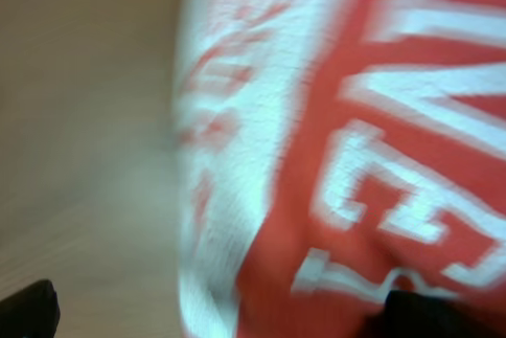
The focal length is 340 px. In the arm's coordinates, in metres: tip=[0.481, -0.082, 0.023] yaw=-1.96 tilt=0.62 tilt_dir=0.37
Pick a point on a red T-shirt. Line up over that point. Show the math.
Red T-shirt: pixel (366, 104)
Going straight down, the gripper lands at: (258, 269)
Gap right in the picture ≈ 0.036 m
Gap up in the picture ≈ 0.058 m
Picture right, in the arm's axes = (cos(yaw), sin(yaw)) = (cos(-1.96), sin(-1.96)) = (-0.379, -0.925)
Picture up, in the arm's axes = (-sin(yaw), cos(yaw)) = (0.925, -0.379)
Move = gap right · picture right + gap up · picture up = 0.036 · (-0.379, -0.925) + 0.058 · (0.925, -0.379) = (0.040, -0.055) m
New position = tip + move = (0.481, -0.082) + (0.040, -0.055) = (0.521, -0.137) m
Length of the move = √(0.040² + (-0.055)²) = 0.068 m
Lined up to begin with (within 0.02 m)? 0.068 ≥ 0.02, so no
